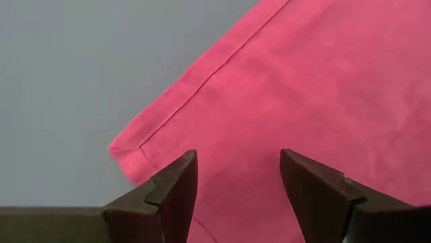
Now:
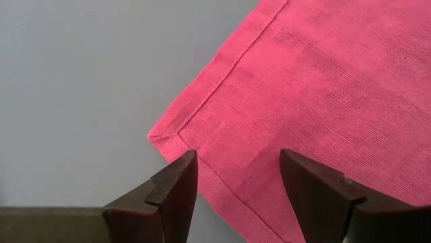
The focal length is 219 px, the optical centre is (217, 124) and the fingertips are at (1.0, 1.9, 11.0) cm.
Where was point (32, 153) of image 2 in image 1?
out of view
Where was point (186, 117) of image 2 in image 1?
[149, 132]
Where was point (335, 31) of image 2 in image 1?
[298, 65]
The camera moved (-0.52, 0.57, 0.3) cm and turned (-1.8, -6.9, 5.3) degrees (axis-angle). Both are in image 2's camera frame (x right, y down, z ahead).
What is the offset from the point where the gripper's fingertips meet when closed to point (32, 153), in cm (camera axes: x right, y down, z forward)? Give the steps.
Same point in image 1: out of view, so can't triangulate
Depth ≈ 15.6 cm
Right of the camera ≈ -13.4 cm
Down from the camera ≈ 2.1 cm
Offset = (right, down, depth) - fingertips = (-13.4, 2.1, 15.6) - (1.0, 1.9, 11.0) = (-14.4, 0.2, 4.6) cm
Between the fingers? no
